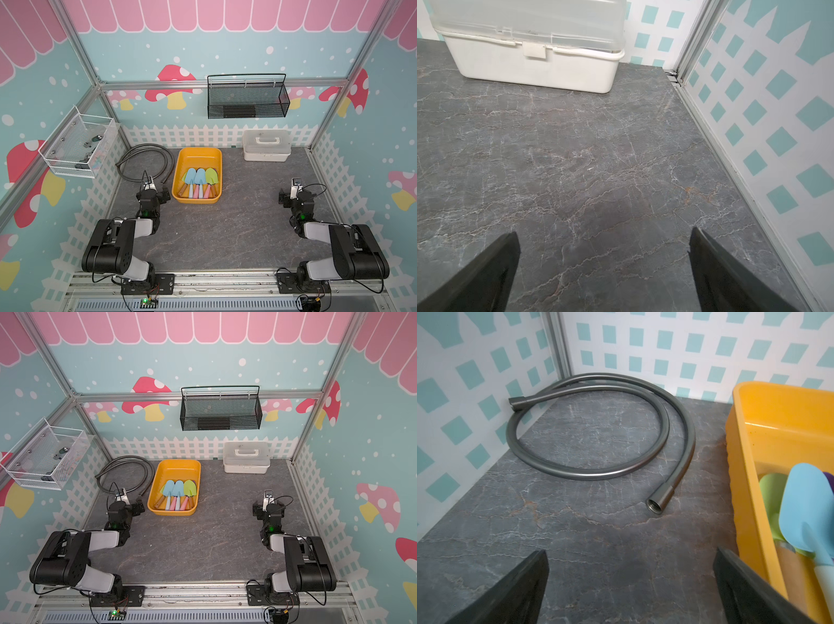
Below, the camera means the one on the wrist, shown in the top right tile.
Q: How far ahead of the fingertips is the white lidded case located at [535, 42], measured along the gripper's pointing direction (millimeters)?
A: 229 millimeters.
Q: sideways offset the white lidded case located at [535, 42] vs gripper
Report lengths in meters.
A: 0.095 meters left.
